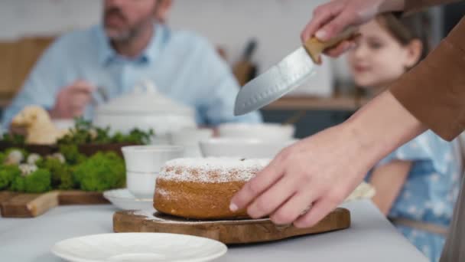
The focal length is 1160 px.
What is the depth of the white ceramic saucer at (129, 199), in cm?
169.8
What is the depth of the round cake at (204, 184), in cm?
153.8
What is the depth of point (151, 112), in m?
2.263
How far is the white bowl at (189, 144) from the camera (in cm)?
212.5
